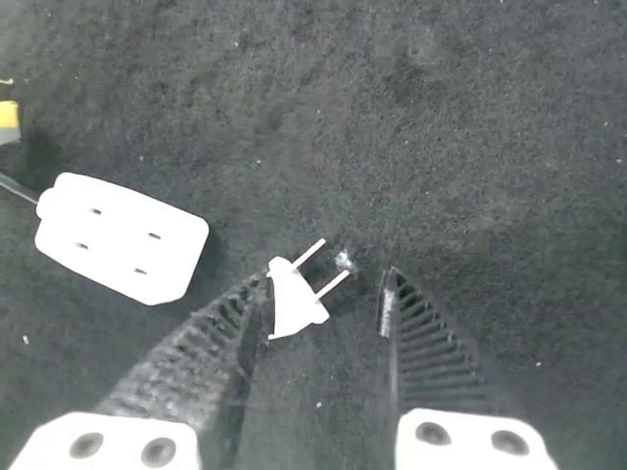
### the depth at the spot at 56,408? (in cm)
15.9 cm

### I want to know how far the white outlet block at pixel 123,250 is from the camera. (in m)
0.136 m

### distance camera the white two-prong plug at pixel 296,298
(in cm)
14.4 cm

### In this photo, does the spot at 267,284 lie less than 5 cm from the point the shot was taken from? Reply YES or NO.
NO

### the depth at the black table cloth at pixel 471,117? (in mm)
144 mm

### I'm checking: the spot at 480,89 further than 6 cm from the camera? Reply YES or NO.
YES

